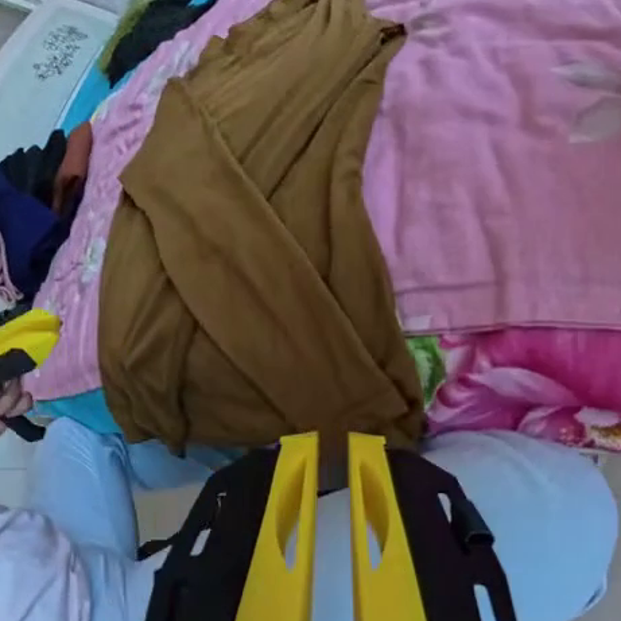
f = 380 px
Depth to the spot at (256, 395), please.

35.7 centimeters

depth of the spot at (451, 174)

24.8 centimeters

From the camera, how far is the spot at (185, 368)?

40.5 centimeters

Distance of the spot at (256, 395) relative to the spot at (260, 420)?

3.3 centimeters

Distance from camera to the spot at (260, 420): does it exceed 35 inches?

no

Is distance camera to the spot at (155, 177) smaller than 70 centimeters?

yes

